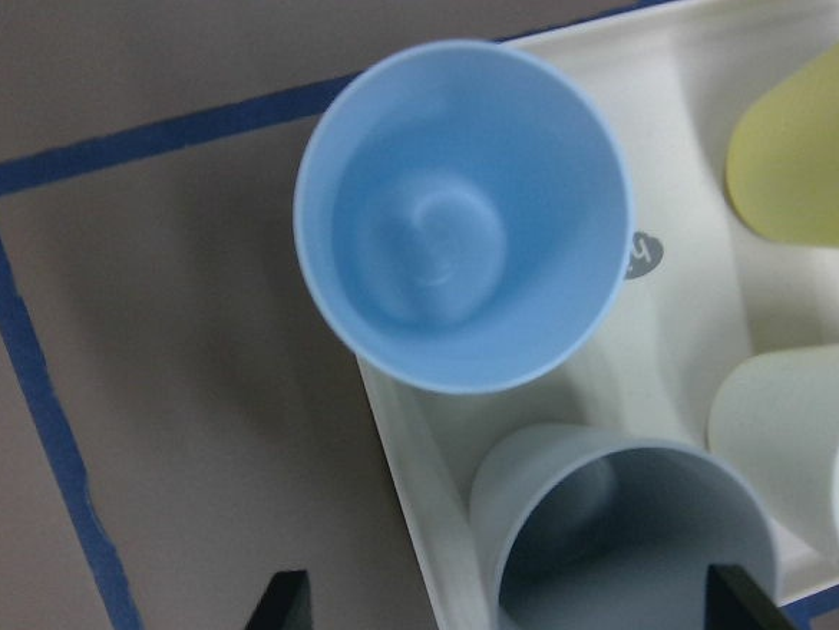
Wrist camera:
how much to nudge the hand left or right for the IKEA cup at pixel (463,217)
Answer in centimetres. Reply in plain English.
Around 0.9 cm to the left.
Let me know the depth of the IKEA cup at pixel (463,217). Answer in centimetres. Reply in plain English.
Maybe 22.7 cm.
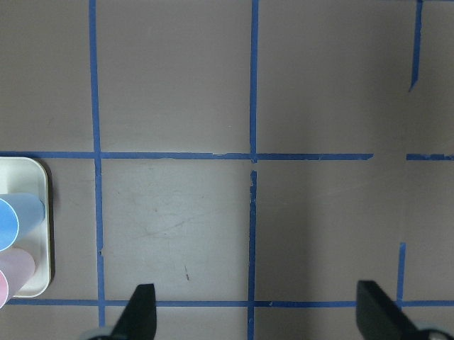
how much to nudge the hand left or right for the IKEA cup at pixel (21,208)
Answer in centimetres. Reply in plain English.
Around 30.0 cm to the left.
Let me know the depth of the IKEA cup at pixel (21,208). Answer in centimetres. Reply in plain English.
Maybe 45.1 cm.
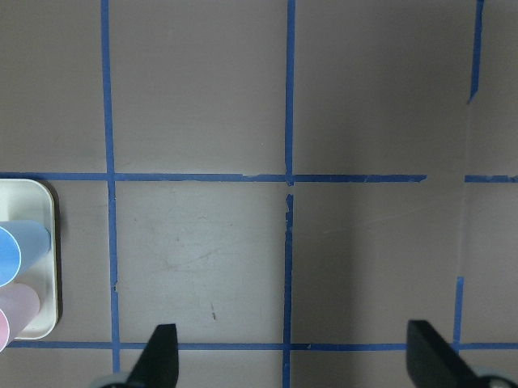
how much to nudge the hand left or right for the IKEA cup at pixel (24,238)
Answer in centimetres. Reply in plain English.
Around 29.9 cm to the left.
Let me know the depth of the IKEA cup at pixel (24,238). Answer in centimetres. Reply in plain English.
Maybe 45.0 cm.
